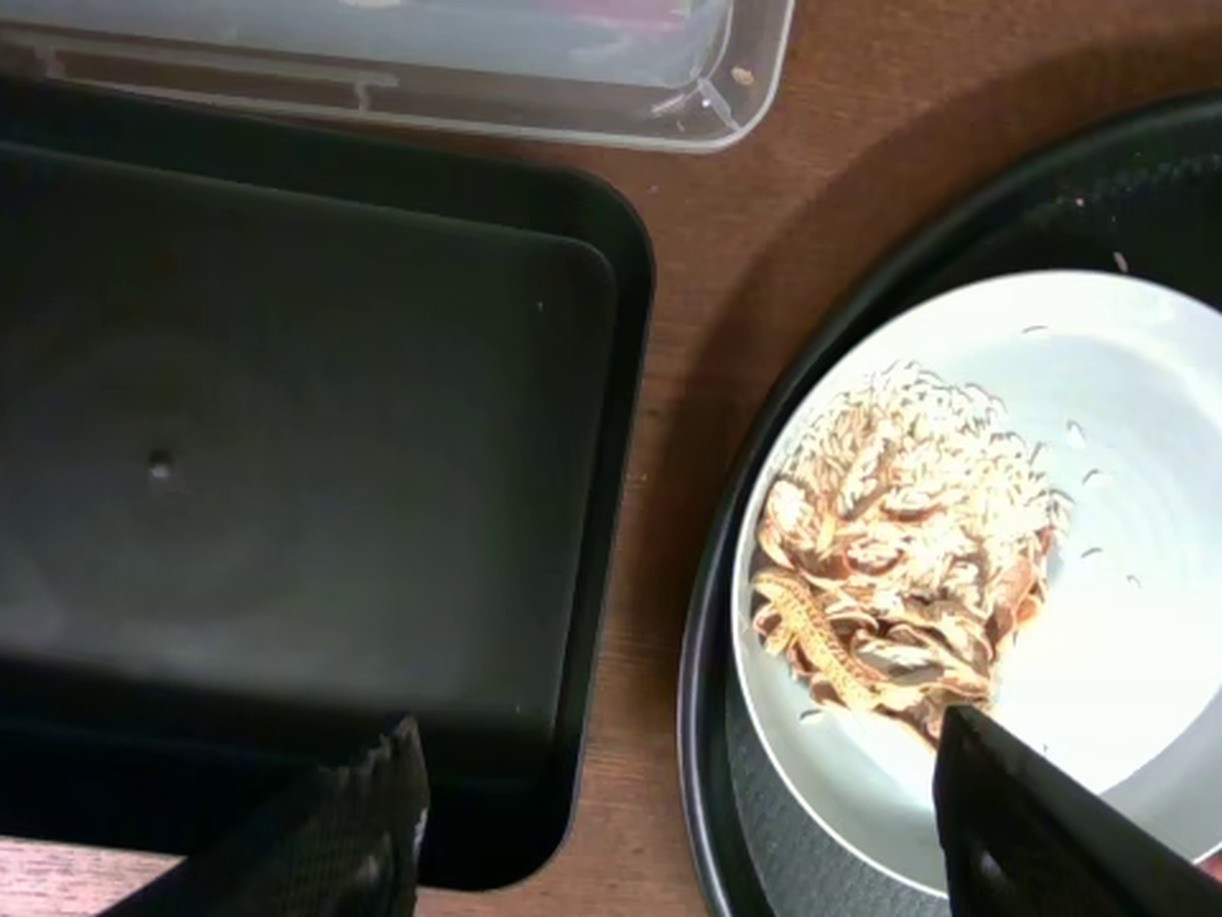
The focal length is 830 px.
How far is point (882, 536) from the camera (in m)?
0.238
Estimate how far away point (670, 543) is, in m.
0.250
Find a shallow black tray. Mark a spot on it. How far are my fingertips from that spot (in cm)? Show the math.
Where the fingertips would meet: pixel (679, 754), depth ≈ 9.5 cm
Shallow black tray: pixel (204, 459), depth ≈ 24.0 cm
Forward = object depth − fingertip depth = 24.0 − 9.5 = 14.5 cm
Right of the fingertips ≈ -14.0 cm
Down from the fingertips ≈ -3.4 cm
Straight-line distance = √(forward² + right² + down²) = √(14.5² + (-14.0)² + (-3.4)²) = 20.4 cm
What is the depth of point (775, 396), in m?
0.232
